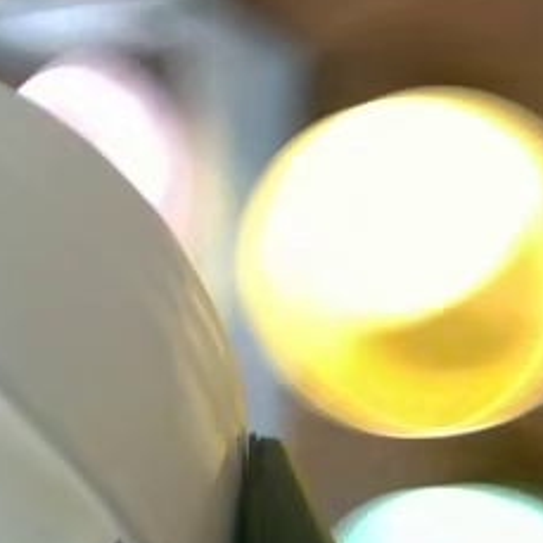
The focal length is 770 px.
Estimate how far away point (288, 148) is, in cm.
35.0
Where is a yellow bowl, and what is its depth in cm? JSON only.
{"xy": [430, 238], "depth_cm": 31.1}
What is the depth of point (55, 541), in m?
0.12
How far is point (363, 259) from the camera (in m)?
0.33
